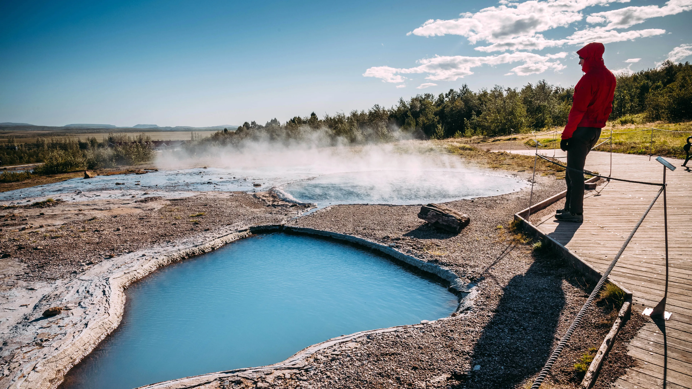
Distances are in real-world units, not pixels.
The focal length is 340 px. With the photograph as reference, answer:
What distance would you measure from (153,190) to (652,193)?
17152 millimetres

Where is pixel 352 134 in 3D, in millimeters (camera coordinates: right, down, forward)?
(663, -6267, 35688)

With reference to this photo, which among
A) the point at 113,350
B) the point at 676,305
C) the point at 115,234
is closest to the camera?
the point at 676,305

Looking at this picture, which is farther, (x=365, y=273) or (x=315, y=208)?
(x=315, y=208)

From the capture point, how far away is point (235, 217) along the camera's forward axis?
10156mm

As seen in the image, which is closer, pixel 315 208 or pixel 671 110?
pixel 315 208

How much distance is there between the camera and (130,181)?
18.4 metres

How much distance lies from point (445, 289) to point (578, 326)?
2217mm

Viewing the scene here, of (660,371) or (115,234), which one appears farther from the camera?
(115,234)

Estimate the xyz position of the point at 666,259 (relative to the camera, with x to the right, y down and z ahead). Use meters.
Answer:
(2.97, 0.60, 3.19)

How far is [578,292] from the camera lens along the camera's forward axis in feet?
15.0

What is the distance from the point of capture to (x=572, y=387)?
295cm

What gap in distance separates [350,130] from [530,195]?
27404mm

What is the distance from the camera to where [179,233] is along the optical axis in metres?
8.82

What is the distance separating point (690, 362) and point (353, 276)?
4708 mm

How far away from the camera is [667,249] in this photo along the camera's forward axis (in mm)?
4246

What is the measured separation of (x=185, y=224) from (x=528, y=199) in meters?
10.1

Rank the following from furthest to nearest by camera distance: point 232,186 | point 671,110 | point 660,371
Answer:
point 671,110, point 232,186, point 660,371

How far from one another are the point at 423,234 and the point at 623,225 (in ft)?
12.1

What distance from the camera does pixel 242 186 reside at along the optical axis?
16.0 m

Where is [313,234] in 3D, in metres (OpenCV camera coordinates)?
(-0.85, 1.04, 8.89)

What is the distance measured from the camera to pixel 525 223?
7078 millimetres

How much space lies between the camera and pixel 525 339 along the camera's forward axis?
385 cm
